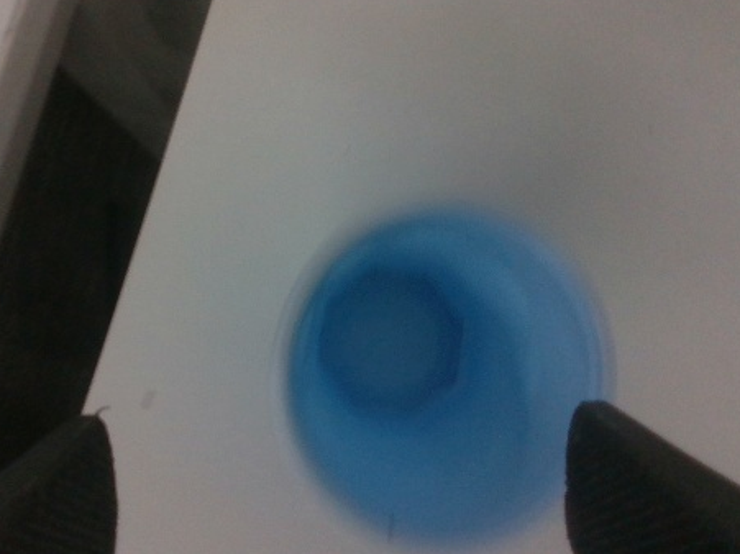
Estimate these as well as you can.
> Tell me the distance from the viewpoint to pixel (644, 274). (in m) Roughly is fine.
Close to 0.25 m.
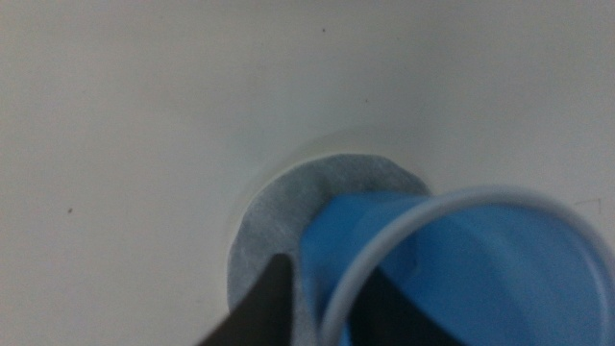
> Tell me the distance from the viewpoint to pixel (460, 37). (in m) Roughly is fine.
Close to 0.18 m.
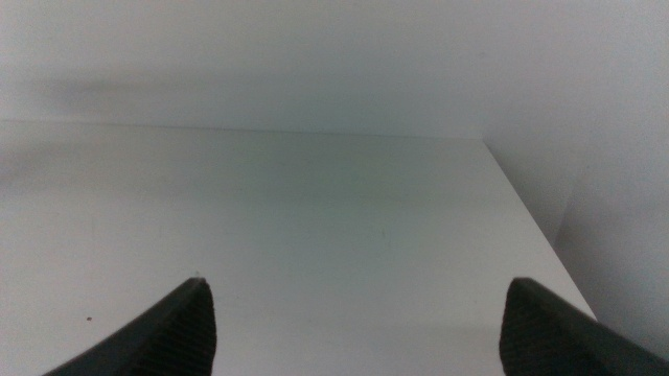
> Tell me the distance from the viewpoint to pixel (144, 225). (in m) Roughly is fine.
Close to 0.43 m.
